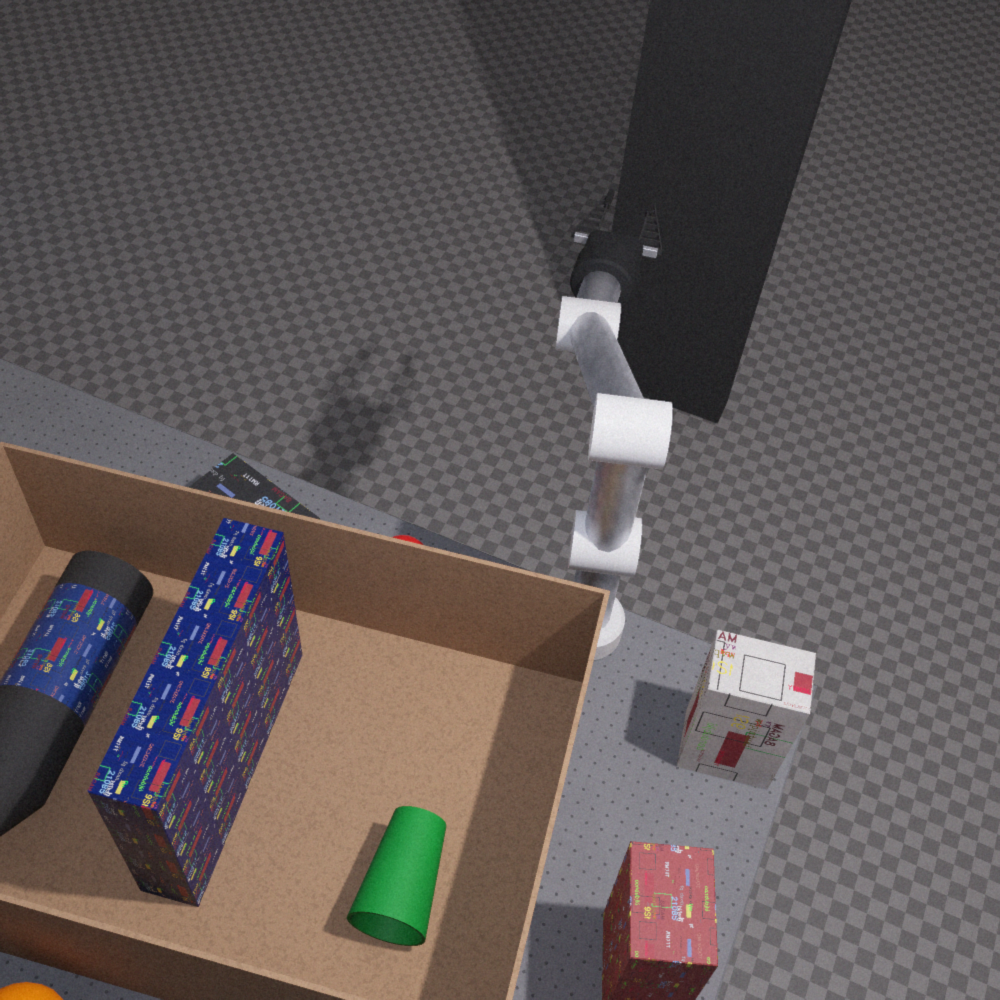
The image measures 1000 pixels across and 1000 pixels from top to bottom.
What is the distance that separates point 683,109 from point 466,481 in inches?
32.60

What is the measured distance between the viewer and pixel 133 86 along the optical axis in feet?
10.414

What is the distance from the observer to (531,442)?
2515 millimetres

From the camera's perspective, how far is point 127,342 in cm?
261.9

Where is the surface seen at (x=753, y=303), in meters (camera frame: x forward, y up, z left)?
(2.296, 0.373, -0.481)

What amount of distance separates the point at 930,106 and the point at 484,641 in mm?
2720

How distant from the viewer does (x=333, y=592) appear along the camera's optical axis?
121.8 cm

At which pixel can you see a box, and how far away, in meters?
(660, 924), 0.918 meters

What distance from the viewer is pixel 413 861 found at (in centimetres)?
104.4

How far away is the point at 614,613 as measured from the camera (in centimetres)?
124.6

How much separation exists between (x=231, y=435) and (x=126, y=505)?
1.311 m

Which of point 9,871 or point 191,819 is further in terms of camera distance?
point 9,871

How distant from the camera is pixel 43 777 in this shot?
1075 mm

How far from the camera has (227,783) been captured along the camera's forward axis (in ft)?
3.515

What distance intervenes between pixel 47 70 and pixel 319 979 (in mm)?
2847

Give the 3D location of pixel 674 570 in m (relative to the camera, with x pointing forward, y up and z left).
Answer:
(2.340, -0.136, -0.337)

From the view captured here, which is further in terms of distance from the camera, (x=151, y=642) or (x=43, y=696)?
(x=151, y=642)

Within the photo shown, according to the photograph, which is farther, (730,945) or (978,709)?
(978,709)
